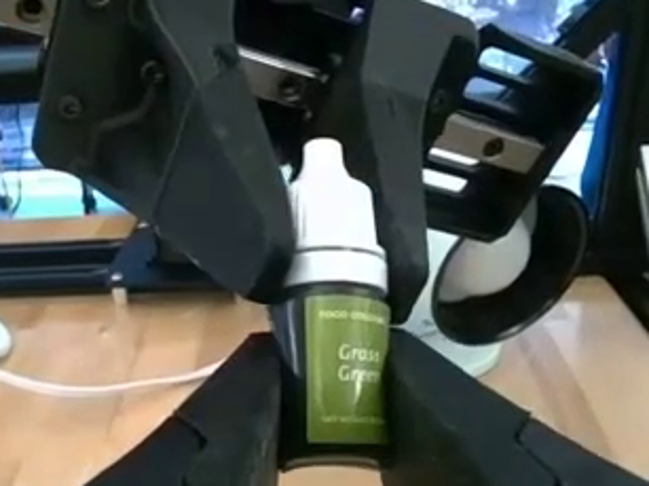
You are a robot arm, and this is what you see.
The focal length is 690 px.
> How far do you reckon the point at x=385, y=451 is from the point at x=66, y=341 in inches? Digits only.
19.3
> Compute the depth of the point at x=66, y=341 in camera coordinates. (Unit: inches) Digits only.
20.9
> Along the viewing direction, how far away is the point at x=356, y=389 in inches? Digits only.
3.7
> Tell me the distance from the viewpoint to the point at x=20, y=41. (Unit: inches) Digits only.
6.3
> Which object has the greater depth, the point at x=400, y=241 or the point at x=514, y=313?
point at x=514, y=313
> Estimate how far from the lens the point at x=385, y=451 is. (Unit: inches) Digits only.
3.7
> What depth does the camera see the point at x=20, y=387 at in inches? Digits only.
18.8
